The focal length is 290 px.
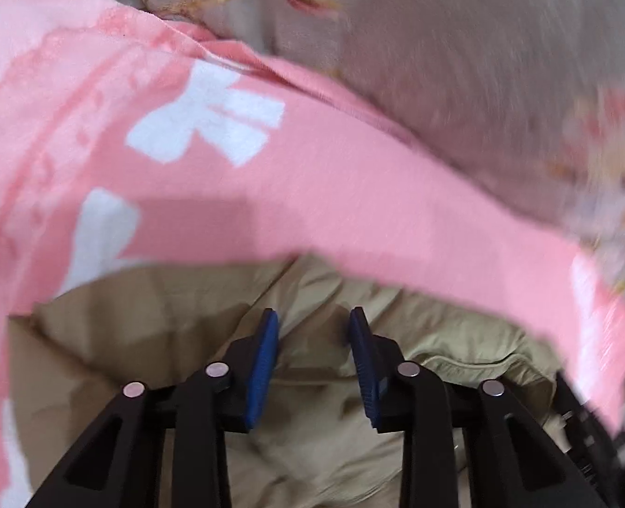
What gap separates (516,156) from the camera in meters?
0.21

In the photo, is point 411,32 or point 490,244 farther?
point 490,244

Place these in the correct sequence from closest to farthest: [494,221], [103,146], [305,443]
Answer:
[305,443] < [103,146] < [494,221]

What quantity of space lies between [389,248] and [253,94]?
0.16 metres

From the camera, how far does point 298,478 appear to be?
0.11 meters

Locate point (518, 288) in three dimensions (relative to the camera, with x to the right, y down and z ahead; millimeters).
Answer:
(218, 39, 244)

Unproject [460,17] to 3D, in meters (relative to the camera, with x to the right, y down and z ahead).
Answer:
(0.097, -0.153, 0.119)

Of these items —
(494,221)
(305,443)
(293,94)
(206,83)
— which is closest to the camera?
(305,443)

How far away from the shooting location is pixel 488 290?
225mm

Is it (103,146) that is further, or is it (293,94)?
(293,94)

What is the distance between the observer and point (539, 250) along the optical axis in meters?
0.30

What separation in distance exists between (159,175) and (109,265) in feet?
0.21

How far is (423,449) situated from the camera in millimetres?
48

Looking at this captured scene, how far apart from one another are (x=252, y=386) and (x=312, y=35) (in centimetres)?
24.6

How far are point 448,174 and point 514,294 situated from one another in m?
0.14

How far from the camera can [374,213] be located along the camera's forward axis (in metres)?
0.21

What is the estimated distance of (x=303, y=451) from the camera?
11.0 cm

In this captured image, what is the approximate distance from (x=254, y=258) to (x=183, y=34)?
21.9 cm

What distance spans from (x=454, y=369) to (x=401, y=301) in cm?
5.8

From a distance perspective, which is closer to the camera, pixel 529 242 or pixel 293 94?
pixel 293 94

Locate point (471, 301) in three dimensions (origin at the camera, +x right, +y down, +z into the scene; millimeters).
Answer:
(134, 42, 213)

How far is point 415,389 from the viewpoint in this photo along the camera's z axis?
2.67 inches

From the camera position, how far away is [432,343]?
0.15m
